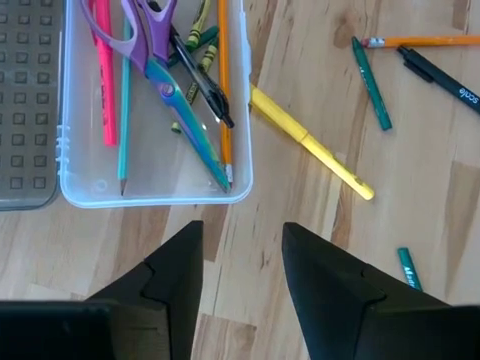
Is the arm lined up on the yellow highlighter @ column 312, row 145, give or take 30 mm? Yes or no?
no
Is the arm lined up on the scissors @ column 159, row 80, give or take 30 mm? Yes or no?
no
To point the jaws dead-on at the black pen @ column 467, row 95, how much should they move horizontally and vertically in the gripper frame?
The in-plane displacement from the gripper axis to the black pen @ column 467, row 95 amounts to 206 mm right and 32 mm up.
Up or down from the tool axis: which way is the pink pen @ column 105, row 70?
To aim directly at the pink pen @ column 105, row 70, the end effector must shift, in its own frame, up.
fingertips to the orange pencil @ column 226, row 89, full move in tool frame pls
It's 5 mm left, 36 mm up and 182 mm forward.
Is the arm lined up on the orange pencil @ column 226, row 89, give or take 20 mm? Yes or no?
no
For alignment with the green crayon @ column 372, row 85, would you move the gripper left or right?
Right.
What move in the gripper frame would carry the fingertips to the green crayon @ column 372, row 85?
Using the gripper's own axes, the move from the fingertips to the green crayon @ column 372, row 85 is 121 mm right, 39 mm up and 194 mm forward.
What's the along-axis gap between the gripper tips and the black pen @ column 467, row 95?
Around 193 mm forward.
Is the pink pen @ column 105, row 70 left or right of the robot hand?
Should be left.
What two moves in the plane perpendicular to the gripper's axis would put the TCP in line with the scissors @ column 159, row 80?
The in-plane displacement from the gripper axis to the scissors @ column 159, row 80 amounts to 57 mm left and 44 mm up.
